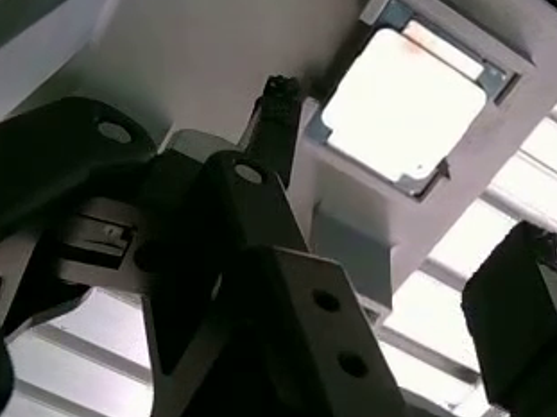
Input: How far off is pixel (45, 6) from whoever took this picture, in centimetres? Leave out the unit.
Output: 18.0
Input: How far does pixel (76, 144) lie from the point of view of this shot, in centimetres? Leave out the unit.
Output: 10.3
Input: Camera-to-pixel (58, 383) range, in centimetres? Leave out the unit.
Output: 34.0
